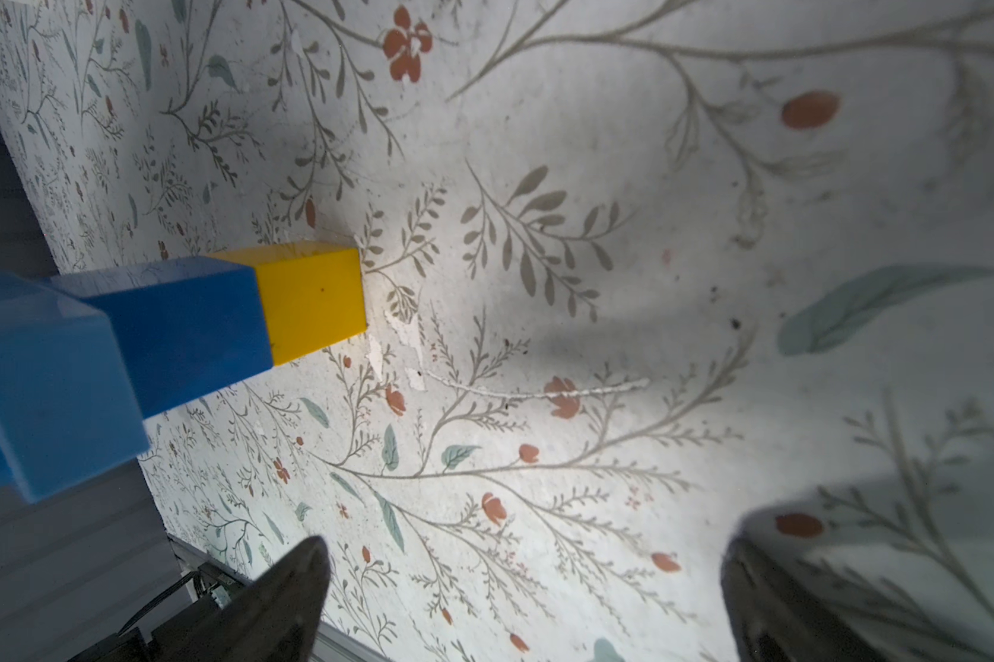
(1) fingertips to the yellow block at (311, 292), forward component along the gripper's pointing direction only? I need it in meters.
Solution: 0.069 m.
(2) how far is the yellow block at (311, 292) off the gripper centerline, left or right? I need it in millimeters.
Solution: 78 mm to the left.
